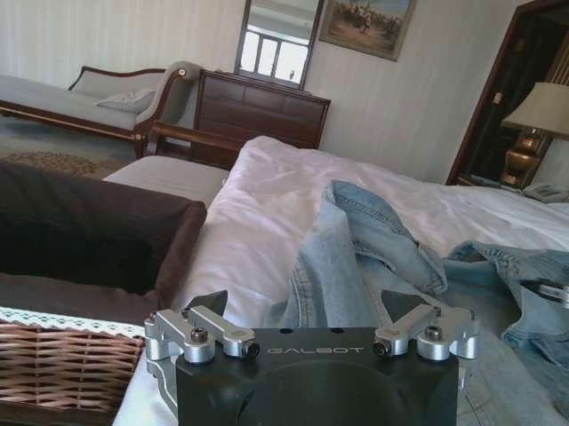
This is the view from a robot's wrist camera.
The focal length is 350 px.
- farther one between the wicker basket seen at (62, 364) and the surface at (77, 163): the surface at (77, 163)
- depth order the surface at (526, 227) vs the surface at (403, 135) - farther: the surface at (403, 135)
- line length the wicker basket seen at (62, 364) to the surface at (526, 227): 138 cm
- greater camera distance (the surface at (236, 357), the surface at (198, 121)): the surface at (198, 121)
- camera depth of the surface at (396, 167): 387 cm
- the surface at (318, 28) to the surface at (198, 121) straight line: 146 cm
